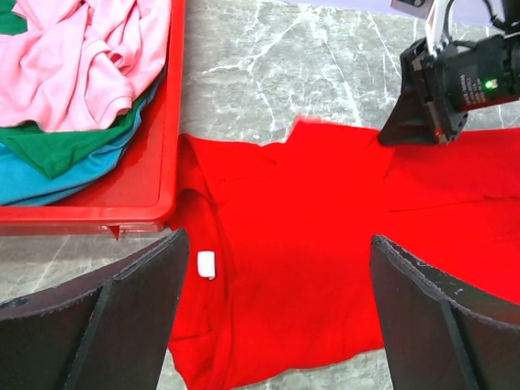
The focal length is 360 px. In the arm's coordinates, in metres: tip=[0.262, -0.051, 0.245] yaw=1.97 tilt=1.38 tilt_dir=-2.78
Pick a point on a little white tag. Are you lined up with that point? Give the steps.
Little white tag: pixel (207, 269)
Where the gripper would land if it went straight down: (236, 325)
Gap right in the image ≈ -0.034 m
Gap up in the image ≈ 0.051 m
Image right, in the arm's axes = (cos(yaw), sin(yaw)) = (cos(1.97), sin(1.97)) = (-0.389, 0.921)
Image up, in the arm's axes = (-sin(yaw), cos(yaw)) = (-0.921, -0.389)
Move = gap right × image right + gap up × image up = -0.034 × (-0.389, 0.921) + 0.051 × (-0.921, -0.389) = (-0.034, -0.051) m
New position = tip + move = (0.262, -0.051) + (-0.034, -0.051) = (0.228, -0.102) m
Length of the move = √((-0.034)² + (-0.051)²) = 0.061 m
Lined up (within 0.02 m)? 0.061 ≥ 0.02, so no
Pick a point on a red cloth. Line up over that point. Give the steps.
Red cloth: pixel (489, 206)
Where the gripper would land if it went straight down: (236, 325)
Gap right in the image ≈ 0.319 m
Gap up in the image ≈ 0.166 m
Image right, in the arm's axes = (cos(yaw), sin(yaw)) = (cos(1.97), sin(1.97)) = (-0.389, 0.921)
Image up, in the arm's axes = (-sin(yaw), cos(yaw)) = (-0.921, -0.389)
Move = gap right × image right + gap up × image up = 0.319 × (-0.389, 0.921) + 0.166 × (-0.921, -0.389) = (-0.277, 0.229) m
New position = tip + move = (0.262, -0.051) + (-0.277, 0.229) = (-0.015, 0.178) m
Length of the move = √((-0.277)² + 0.229²) = 0.359 m
Lined up before moving (within 0.02 m)? 0.359 ≥ 0.02, so no
